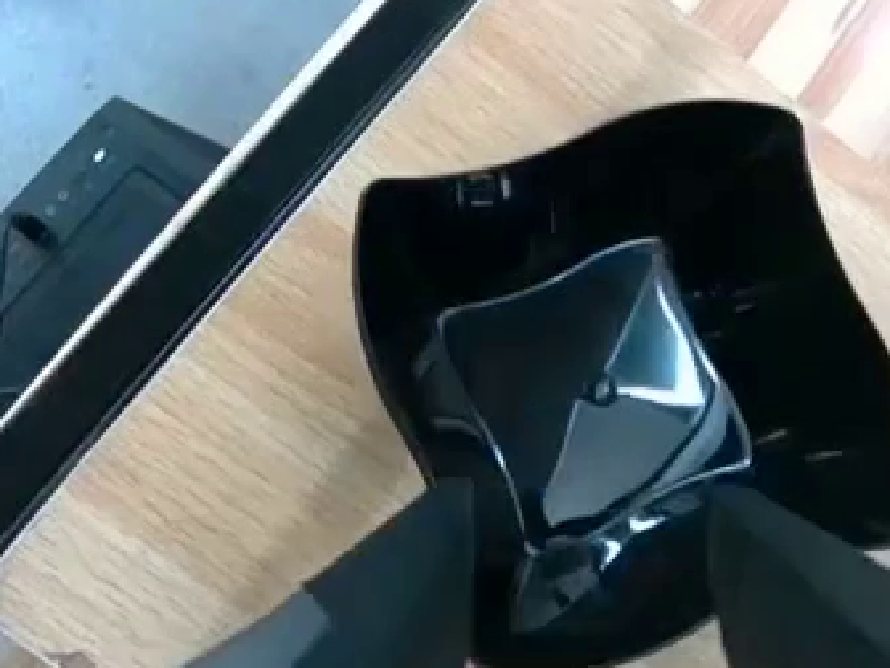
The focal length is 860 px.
gripper pushed 4 inches where it points... still short of the glossy black plate near (x=621, y=385)? Answer yes or no.
no
